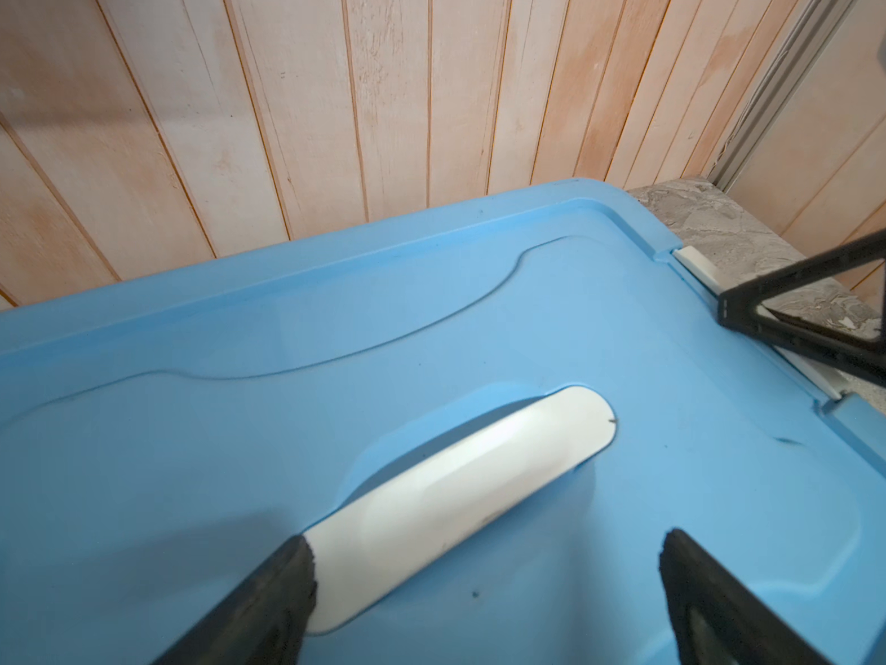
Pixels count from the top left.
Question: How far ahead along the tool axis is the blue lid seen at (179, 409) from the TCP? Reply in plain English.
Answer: The approach depth from the fingertips to the blue lid seen at (179, 409) is about 3.7 cm.

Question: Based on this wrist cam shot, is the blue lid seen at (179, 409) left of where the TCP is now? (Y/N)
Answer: Y

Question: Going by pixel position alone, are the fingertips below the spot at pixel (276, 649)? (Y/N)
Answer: N.

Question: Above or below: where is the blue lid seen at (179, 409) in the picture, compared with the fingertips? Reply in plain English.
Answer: The blue lid seen at (179, 409) appears above the fingertips in the picture.

